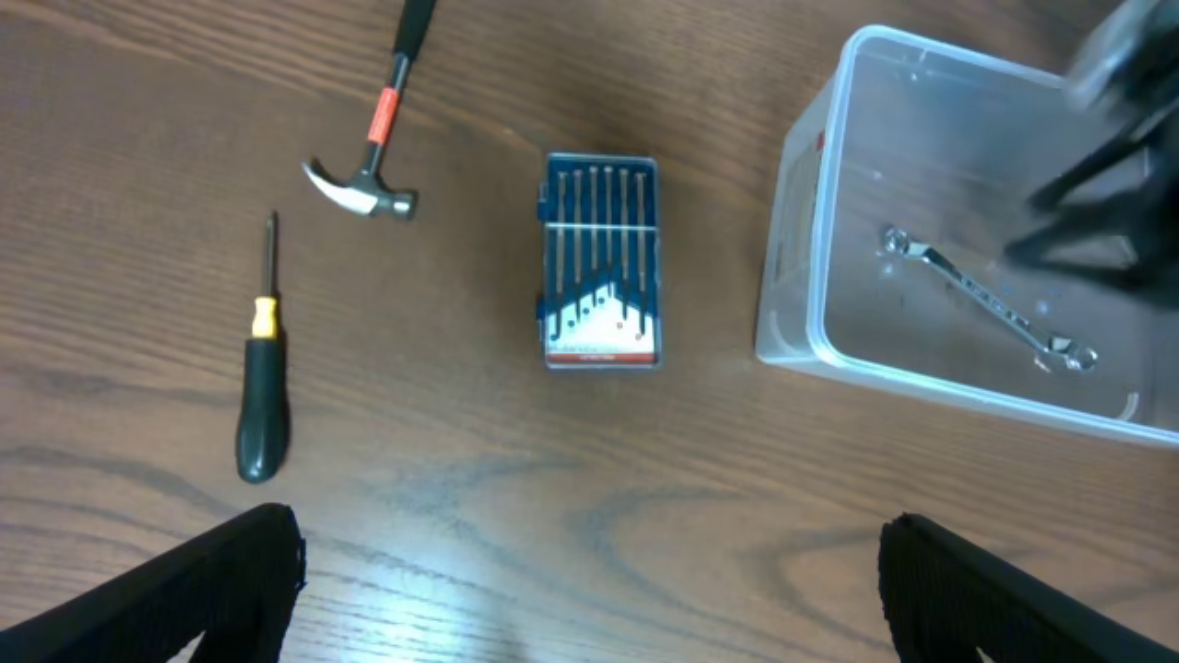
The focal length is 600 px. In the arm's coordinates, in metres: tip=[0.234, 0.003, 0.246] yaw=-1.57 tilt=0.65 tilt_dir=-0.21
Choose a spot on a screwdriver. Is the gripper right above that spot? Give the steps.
Screwdriver: at (264, 426)
Where the gripper would land: (519, 469)
Gap right in the picture: about -0.136 m
Gap up in the picture: about 0.023 m
Picture right, in the arm's axes = (cos(yaw), sin(yaw)) = (cos(-1.57), sin(-1.57)) = (0.001, -1.000)
Picture up, in the arm's axes = (-sin(yaw), cos(yaw)) = (1.000, 0.001)
Move = gap right * picture right + gap up * picture up = -0.136 * (0.001, -1.000) + 0.023 * (1.000, 0.001) = (0.023, 0.136) m
Target = tip + move = (0.234, 0.003) + (0.023, 0.136) = (0.257, 0.139) m
Length of the move = sqrt(0.023^2 + 0.136^2) = 0.138 m
Lined up (within 0.02 m)? 0.138 >= 0.02, so no
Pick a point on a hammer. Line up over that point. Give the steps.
Hammer: at (361, 194)
Where the gripper would land: (519, 469)
Gap right in the picture: about -0.097 m
Gap up in the picture: about 0.158 m
Picture right, in the arm's axes = (cos(yaw), sin(yaw)) = (cos(-1.57), sin(-1.57)) = (0.001, -1.000)
Picture up, in the arm's axes = (-sin(yaw), cos(yaw)) = (1.000, 0.001)
Move = gap right * picture right + gap up * picture up = -0.097 * (0.001, -1.000) + 0.158 * (1.000, 0.001) = (0.158, 0.097) m
Target = tip + move = (0.234, 0.003) + (0.158, 0.097) = (0.392, 0.100) m
Length of the move = sqrt(0.158^2 + 0.097^2) = 0.185 m
Already lined up (within 0.02 m)? 0.185 >= 0.02, so no
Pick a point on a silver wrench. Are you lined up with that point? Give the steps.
Silver wrench: at (1058, 347)
Where the gripper would land: (519, 469)
Gap right in the picture: about 0.365 m
Gap up in the picture: about 0.081 m
Picture right, in the arm's axes = (cos(yaw), sin(yaw)) = (cos(-1.57), sin(-1.57)) = (0.001, -1.000)
Picture up, in the arm's axes = (-sin(yaw), cos(yaw)) = (1.000, 0.001)
Move = gap right * picture right + gap up * picture up = 0.365 * (0.001, -1.000) + 0.081 * (1.000, 0.001) = (0.081, -0.365) m
Target = tip + move = (0.234, 0.003) + (0.081, -0.365) = (0.315, -0.362) m
Length of the move = sqrt(0.081^2 + (-0.365)^2) = 0.374 m
Lined up (within 0.02 m)? 0.374 >= 0.02, so no
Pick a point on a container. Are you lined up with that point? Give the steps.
Container: at (940, 129)
Where the gripper would land: (519, 469)
Gap right in the picture: about 0.260 m
Gap up in the picture: about 0.214 m
Picture right, in the arm's axes = (cos(yaw), sin(yaw)) = (cos(-1.57), sin(-1.57)) = (0.001, -1.000)
Picture up, in the arm's axes = (-sin(yaw), cos(yaw)) = (1.000, 0.001)
Move = gap right * picture right + gap up * picture up = 0.260 * (0.001, -1.000) + 0.214 * (1.000, 0.001) = (0.214, -0.260) m
Target = tip + move = (0.234, 0.003) + (0.214, -0.260) = (0.448, -0.257) m
Length of the move = sqrt(0.214^2 + (-0.260)^2) = 0.337 m
Lined up (within 0.02 m)? 0.337 >= 0.02, so no
